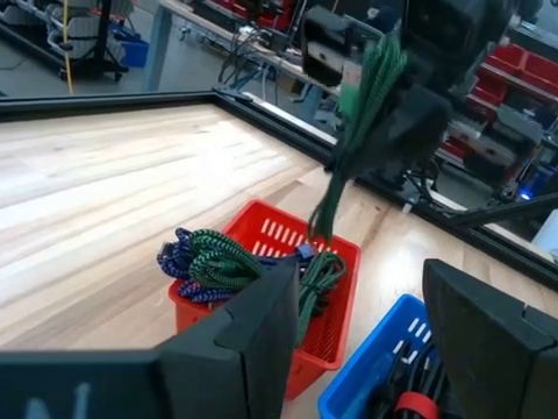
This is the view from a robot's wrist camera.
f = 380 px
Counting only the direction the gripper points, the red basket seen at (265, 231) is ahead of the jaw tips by 9 inches.
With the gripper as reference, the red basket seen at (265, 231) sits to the left.
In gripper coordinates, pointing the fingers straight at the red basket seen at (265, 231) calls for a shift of 3 inches left and 3 inches down.
